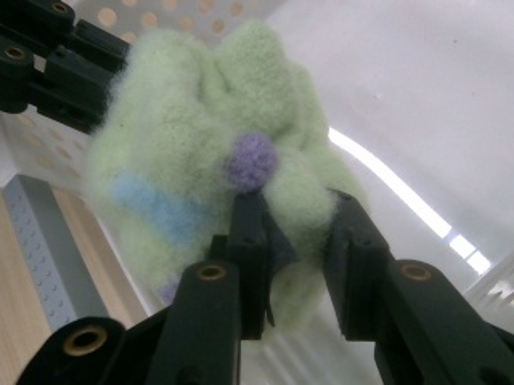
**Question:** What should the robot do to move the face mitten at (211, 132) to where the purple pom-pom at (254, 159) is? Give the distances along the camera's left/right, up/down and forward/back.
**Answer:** 11 millimetres to the right, 7 millimetres down, 2 millimetres forward

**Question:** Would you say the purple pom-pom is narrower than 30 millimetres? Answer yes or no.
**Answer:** yes

